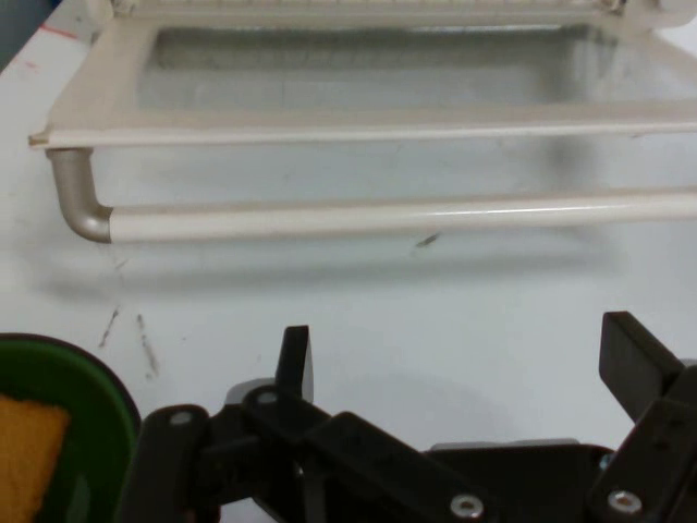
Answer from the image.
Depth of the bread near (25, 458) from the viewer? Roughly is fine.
341 mm.
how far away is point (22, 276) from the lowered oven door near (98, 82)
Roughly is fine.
147 mm.
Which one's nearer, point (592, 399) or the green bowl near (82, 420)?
The green bowl near (82, 420).
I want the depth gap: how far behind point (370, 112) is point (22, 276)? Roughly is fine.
116 mm.
